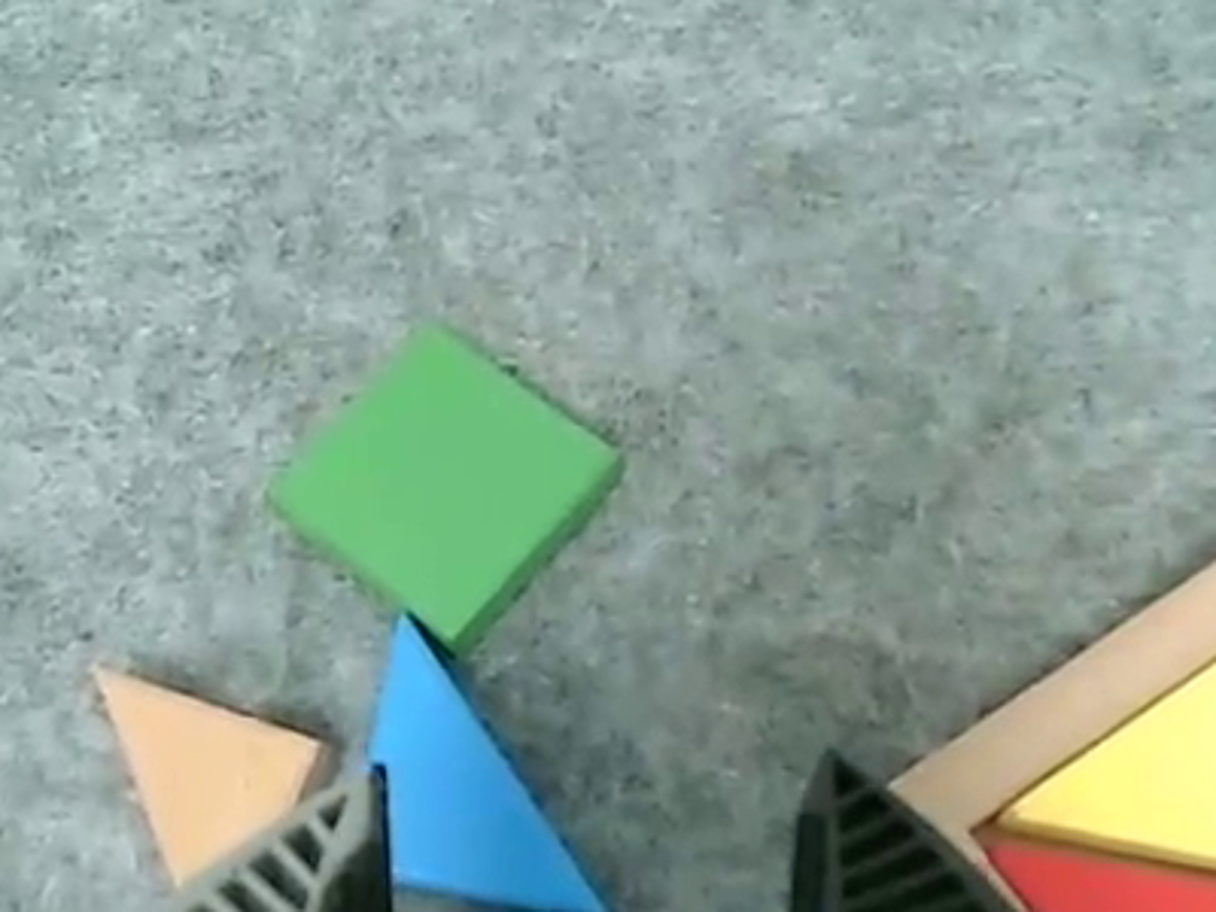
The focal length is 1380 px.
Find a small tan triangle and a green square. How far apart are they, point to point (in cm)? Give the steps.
Small tan triangle: at (199, 767), depth ≈ 16.2 cm
Green square: at (448, 481), depth ≈ 17.1 cm
Difference across the image ≈ 4.5 cm
Depth difference = 17.1 - 16.2 = 0.9 cm
Total distance = √(difference across the image² + depth difference²) = √(4.5² + 0.9²) = 4.6 cm
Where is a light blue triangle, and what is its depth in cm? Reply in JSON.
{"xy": [460, 801], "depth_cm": 15.8}
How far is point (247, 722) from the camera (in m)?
0.163
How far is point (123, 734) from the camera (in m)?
0.166
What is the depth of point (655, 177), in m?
0.192
